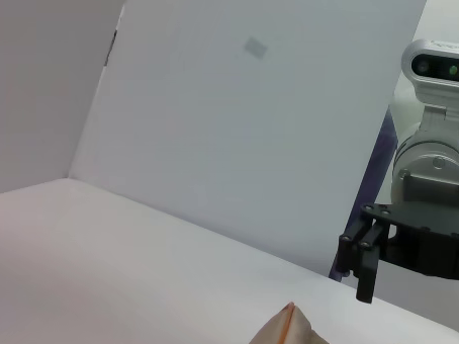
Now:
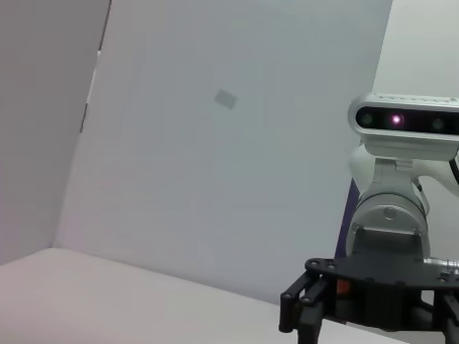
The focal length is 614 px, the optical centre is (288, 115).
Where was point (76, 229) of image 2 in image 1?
[92, 162]
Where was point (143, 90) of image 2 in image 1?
[171, 30]
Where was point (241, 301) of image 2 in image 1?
[250, 252]
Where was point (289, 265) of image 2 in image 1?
[302, 222]
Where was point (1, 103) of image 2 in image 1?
[29, 26]
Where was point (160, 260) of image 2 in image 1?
[173, 203]
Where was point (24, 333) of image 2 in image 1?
[34, 259]
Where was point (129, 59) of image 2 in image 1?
out of view
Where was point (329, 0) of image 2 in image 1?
out of view
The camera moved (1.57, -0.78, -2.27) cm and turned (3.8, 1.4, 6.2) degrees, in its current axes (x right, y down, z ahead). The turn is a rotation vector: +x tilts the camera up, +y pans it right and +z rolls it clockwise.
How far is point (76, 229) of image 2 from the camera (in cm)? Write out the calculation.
In image 1: (92, 162)
Lens distortion: small
Corrected for the turn = (92, 162) rotated by (-3.8, -1.4, -6.2) degrees = (82, 226)
Shift in x = 82 - 76 = 6 px, too small to triangulate
Depth by eye ≈ 91.7 cm
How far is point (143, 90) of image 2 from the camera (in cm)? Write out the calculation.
In image 1: (171, 30)
Lens distortion: small
Corrected for the turn = (171, 30) rotated by (-3.8, -1.4, -6.2) degrees = (150, 85)
Shift in x = 150 - 143 = 7 px, too small to triangulate
Depth by eye ≈ 91.5 cm
